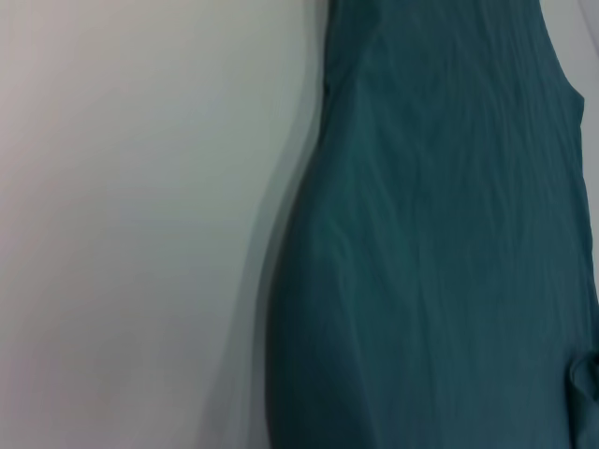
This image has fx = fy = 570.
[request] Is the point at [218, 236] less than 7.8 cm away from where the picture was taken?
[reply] no
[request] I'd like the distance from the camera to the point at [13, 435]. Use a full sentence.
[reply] The distance between the lens and the point at [13, 435] is 12.3 cm.
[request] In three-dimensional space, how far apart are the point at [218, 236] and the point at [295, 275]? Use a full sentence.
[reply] distance from the point at [218, 236] to the point at [295, 275] is roughly 4.0 cm
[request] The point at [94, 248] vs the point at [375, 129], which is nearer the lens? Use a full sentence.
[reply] Between the point at [94, 248] and the point at [375, 129], the one closer to the camera is the point at [94, 248].
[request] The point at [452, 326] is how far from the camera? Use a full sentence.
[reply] From the lens, the point at [452, 326] is about 31.7 cm away.
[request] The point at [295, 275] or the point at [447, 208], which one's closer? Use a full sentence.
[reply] From the camera's viewpoint, the closer of the point at [447, 208] and the point at [295, 275] is the point at [295, 275].
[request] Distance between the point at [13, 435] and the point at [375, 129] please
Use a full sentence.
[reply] As the crow flies, the point at [13, 435] to the point at [375, 129] is 20.7 cm.
